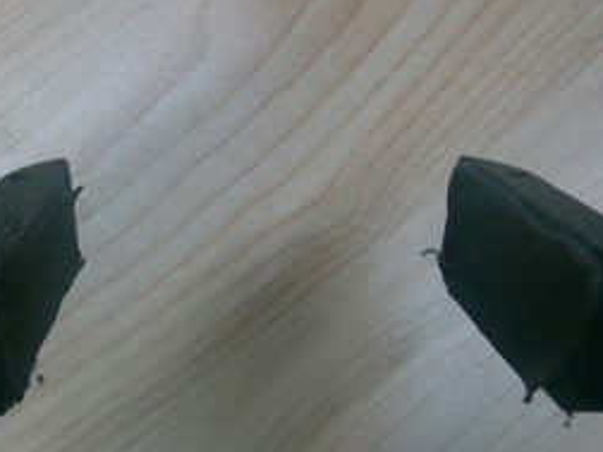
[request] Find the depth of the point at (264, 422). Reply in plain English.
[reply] The point at (264, 422) has a depth from the camera of 0.135 m.
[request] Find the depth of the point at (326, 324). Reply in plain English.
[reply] The point at (326, 324) has a depth from the camera of 0.140 m.
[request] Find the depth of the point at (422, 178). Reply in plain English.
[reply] The point at (422, 178) has a depth from the camera of 0.147 m.
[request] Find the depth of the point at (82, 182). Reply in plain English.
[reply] The point at (82, 182) has a depth from the camera of 0.139 m.
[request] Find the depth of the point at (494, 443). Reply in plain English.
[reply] The point at (494, 443) has a depth from the camera of 0.140 m.
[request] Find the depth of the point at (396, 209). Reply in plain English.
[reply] The point at (396, 209) has a depth from the camera of 0.146 m.
